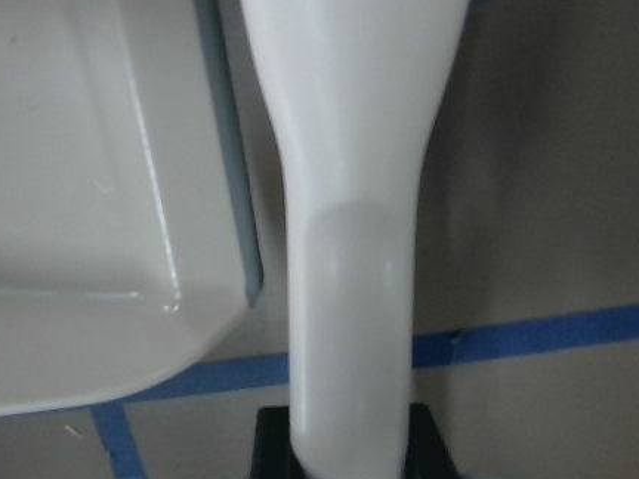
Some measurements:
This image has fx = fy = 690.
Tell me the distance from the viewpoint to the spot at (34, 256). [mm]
173 mm
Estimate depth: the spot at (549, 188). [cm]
16.2 cm
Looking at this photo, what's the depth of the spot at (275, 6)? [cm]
10.8 cm
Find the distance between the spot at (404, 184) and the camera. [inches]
4.6 in
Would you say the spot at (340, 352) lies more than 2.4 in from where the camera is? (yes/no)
yes
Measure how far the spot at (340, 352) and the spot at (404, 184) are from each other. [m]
0.031 m
